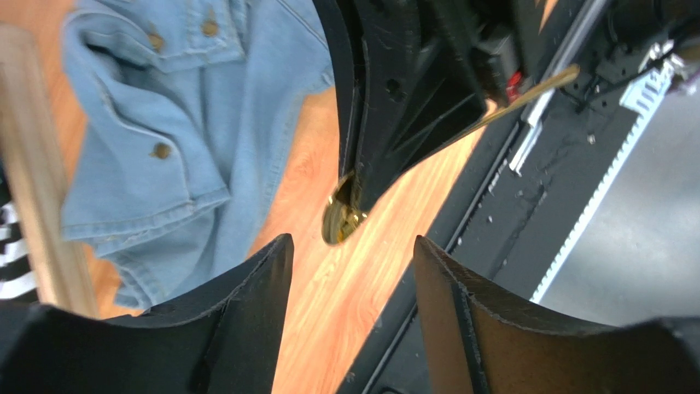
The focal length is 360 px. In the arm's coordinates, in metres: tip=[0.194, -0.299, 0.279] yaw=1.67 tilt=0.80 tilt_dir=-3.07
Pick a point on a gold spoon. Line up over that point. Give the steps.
Gold spoon: pixel (343, 218)
Spot straight below the gripper: (352, 232)
Gap right in the picture ≈ -0.004 m
Gap up in the picture ≈ 0.007 m
Picture right, in the arm's axes = (cos(yaw), sin(yaw)) = (cos(1.67), sin(1.67)) = (-0.099, 0.995)
Picture up, in the arm's axes = (-sin(yaw), cos(yaw)) = (-0.995, -0.099)
Move = gap right * picture right + gap up * picture up = -0.004 * (-0.099, 0.995) + 0.007 * (-0.995, -0.099) = (-0.007, -0.005) m
Target = tip + move = (0.194, -0.299) + (-0.007, -0.005) = (0.187, -0.304) m
Length of the move = sqrt((-0.007)^2 + (-0.005)^2) = 0.009 m
Lined up before moving (within 0.02 m)? 0.009 < 0.02, so yes
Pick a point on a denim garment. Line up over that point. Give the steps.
Denim garment: pixel (190, 104)
Spot straight below the gripper: (352, 232)
Gap right in the picture ≈ -0.166 m
Gap up in the picture ≈ 0.100 m
Picture right, in the arm's axes = (cos(yaw), sin(yaw)) = (cos(1.67), sin(1.67)) = (-0.099, 0.995)
Picture up, in the arm's axes = (-sin(yaw), cos(yaw)) = (-0.995, -0.099)
Move = gap right * picture right + gap up * picture up = -0.166 * (-0.099, 0.995) + 0.100 * (-0.995, -0.099) = (-0.083, -0.175) m
Target = tip + move = (0.194, -0.299) + (-0.083, -0.175) = (0.111, -0.474) m
Length of the move = sqrt((-0.083)^2 + (-0.175)^2) = 0.194 m
Lined up before moving (within 0.02 m)? 0.194 >= 0.02, so no
